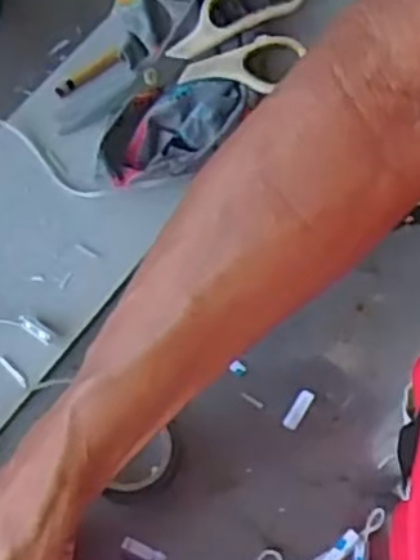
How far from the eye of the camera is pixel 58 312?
538 millimetres

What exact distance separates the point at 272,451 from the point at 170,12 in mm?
305

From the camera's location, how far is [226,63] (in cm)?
58.4

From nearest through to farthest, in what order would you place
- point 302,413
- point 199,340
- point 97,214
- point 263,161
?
1. point 263,161
2. point 199,340
3. point 302,413
4. point 97,214

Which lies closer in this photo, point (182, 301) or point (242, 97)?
point (182, 301)

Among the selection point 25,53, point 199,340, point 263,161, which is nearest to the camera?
point 263,161

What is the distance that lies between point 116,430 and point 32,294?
20.1 cm

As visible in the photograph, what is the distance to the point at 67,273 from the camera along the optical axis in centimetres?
54.9

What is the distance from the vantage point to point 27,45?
63.3cm

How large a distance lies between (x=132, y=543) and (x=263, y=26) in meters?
0.351

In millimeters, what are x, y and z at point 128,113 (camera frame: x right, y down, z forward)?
(-54, -111, 578)

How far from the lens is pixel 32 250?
0.553 meters

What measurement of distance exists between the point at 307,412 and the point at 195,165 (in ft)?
0.579

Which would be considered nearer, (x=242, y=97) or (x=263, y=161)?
(x=263, y=161)

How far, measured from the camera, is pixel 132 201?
0.564 metres

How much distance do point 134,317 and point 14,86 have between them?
12.75 inches

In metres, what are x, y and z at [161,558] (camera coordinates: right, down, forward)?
(-0.027, 0.155, 0.476)

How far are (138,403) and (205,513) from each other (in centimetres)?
15.4

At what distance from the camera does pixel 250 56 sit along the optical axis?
0.585 metres

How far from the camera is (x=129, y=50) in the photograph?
599mm

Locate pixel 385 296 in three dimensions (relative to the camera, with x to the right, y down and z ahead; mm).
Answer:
(112, 11, 540)

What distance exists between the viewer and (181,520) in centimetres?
48.4
